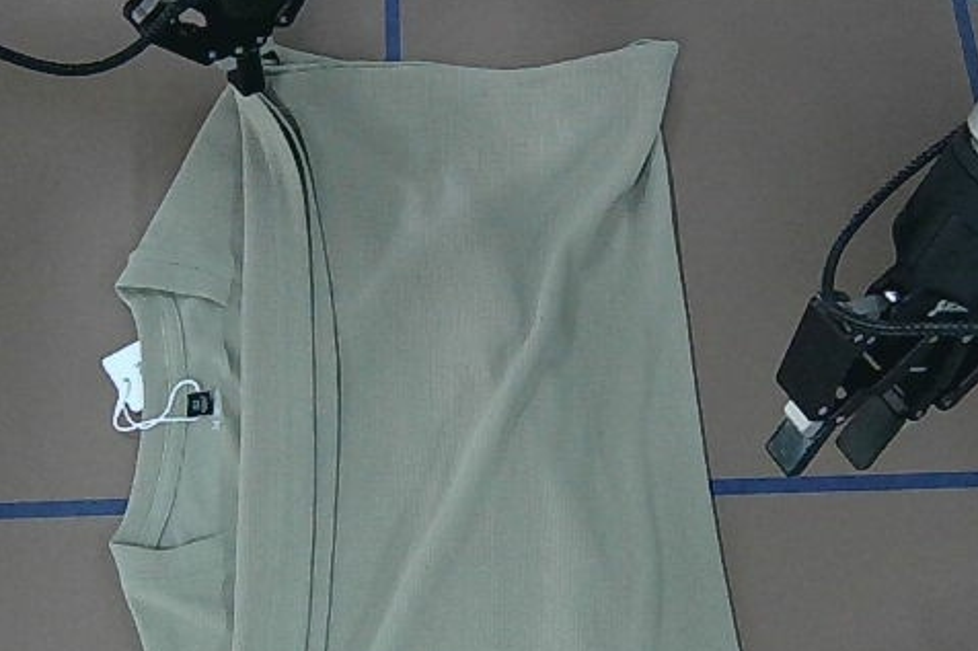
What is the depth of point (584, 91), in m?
0.934
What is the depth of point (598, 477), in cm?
82.9
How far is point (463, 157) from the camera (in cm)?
91.7
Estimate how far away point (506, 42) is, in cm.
97.0
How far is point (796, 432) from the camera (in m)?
0.677
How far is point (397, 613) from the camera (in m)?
0.787
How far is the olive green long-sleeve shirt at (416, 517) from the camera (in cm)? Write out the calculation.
Edge pixels: (111, 556), (720, 478)
Actual size ≈ 35.5 cm
Size in the image = √((720 - 111)² + (556 - 478)²) = 614 px
Focal length ≈ 1420 px
Depth = focal length × actual size / size in the image = 1420 × 35.5 / 614 = 82.1 cm
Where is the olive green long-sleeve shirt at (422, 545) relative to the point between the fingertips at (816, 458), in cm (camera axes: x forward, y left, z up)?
9.3, 20.3, -5.9
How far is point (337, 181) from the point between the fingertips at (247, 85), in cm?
8.4
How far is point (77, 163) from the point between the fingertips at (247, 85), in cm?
12.4
